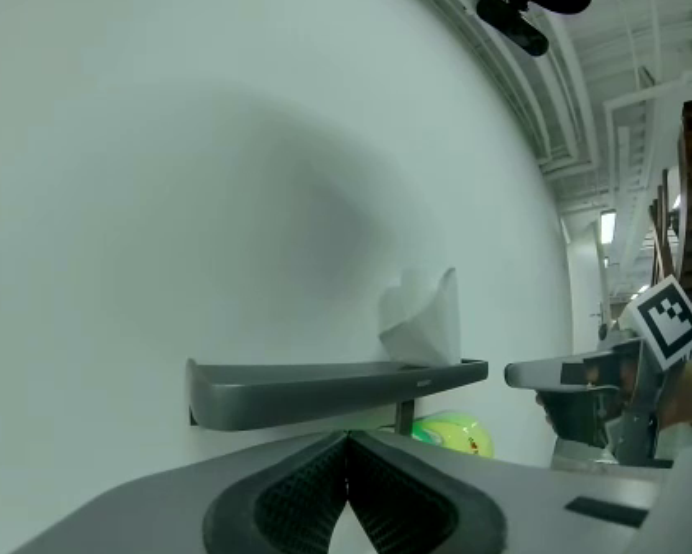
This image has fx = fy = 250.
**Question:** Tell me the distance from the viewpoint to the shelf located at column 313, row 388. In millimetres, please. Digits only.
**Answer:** 114

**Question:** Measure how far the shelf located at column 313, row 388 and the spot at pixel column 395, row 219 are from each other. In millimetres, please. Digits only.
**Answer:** 273

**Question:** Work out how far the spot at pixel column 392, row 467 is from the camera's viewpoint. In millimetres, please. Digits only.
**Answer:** 68

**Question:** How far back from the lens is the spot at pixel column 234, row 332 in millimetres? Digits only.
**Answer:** 186

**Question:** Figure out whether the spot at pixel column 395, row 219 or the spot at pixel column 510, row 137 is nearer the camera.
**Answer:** spot at pixel column 395, row 219

